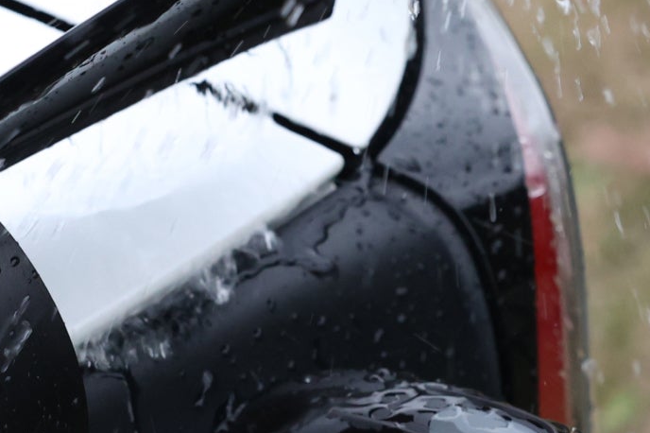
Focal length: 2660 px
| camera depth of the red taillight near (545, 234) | 73.8 cm |
